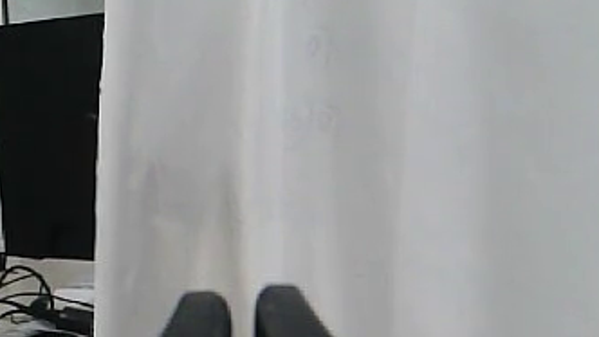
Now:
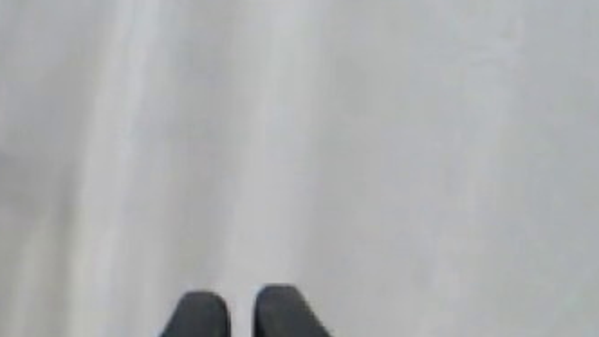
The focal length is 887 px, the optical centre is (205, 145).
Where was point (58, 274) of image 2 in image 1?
[230, 276]
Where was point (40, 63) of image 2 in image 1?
[179, 69]
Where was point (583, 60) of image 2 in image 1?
out of view
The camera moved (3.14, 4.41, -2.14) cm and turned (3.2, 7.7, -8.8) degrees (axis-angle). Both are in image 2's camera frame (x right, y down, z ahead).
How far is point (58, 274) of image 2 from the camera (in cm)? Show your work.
In image 1: (230, 276)
Lens distortion: small
Without the rotation = (230, 276) rotated by (-3.2, -7.7, 8.8) degrees = (86, 321)
Disparity in y = 321 - 274 = 47 px
Pixels from centre = 321 - 145 = 176 px
Depth = (focal length × move down - pixels from centre × move ahead) / disparity = (887 × 4.41 - 176 × (-2.14)) / 47 = (3911.67 - (-376.64)) / 47 = 4288.31 / 47 = 91.2 cm
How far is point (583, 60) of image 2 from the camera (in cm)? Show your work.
In image 1: out of view, so can't triangulate
Depth by eye ≈ 71.3 cm
